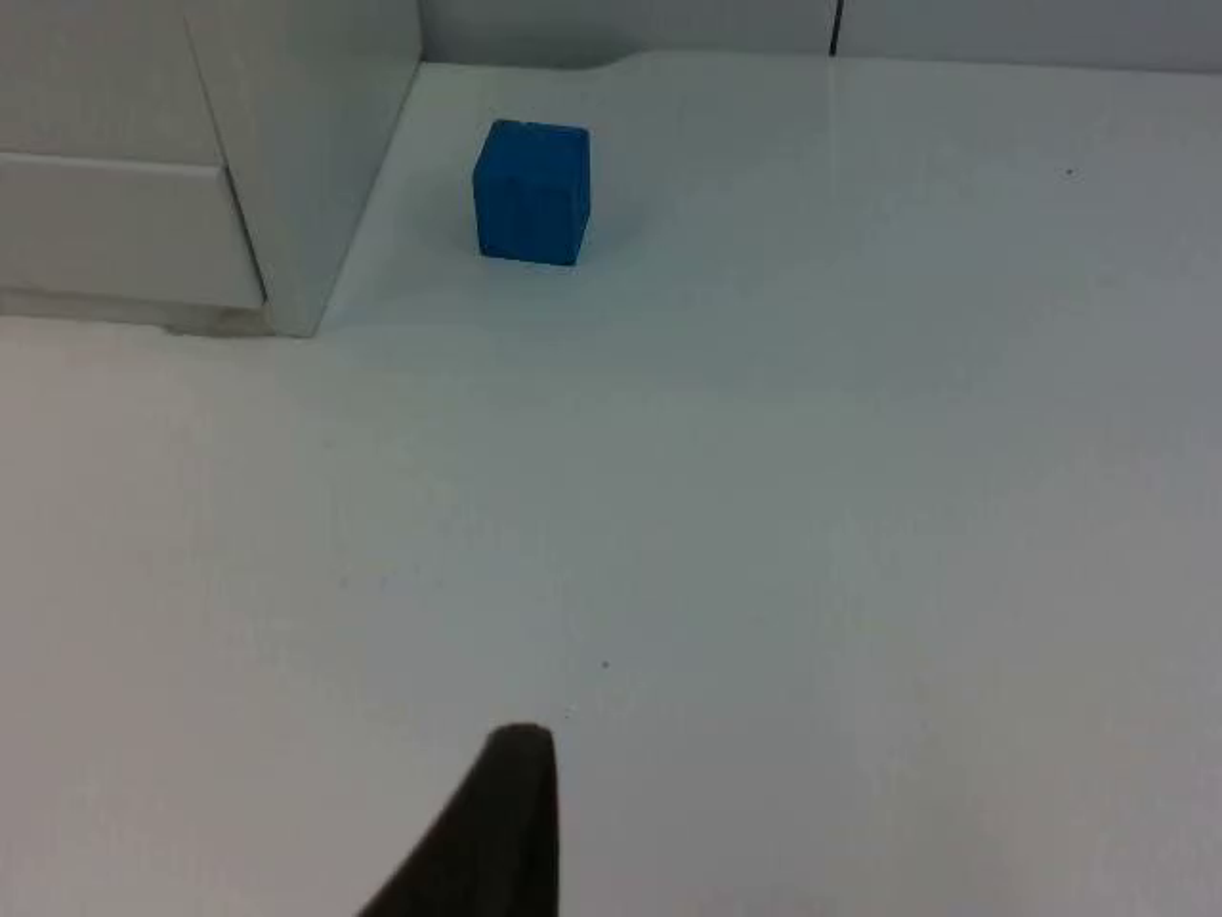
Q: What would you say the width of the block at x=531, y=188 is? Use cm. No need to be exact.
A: Around 6cm
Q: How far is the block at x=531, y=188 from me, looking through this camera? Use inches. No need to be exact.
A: Around 22in
